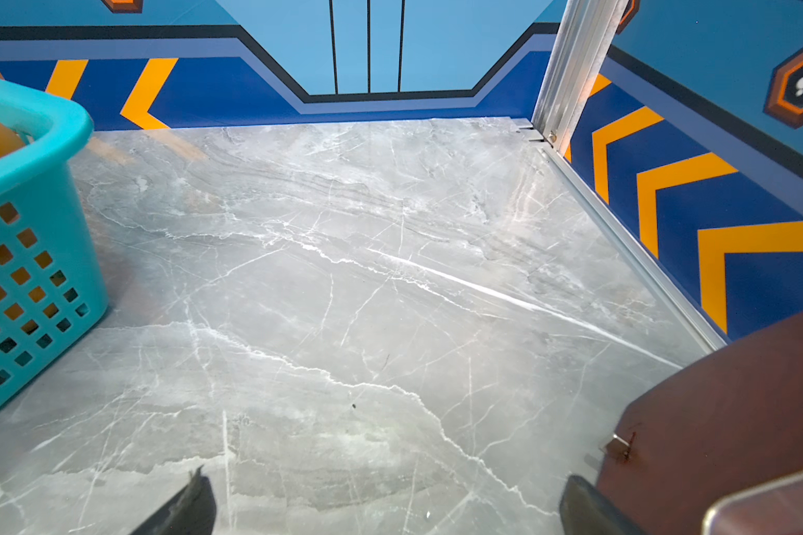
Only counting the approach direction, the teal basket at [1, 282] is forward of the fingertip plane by 7.1 cm.
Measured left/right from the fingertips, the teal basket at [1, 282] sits 16.5 cm to the left.
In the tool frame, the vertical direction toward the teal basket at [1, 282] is up.
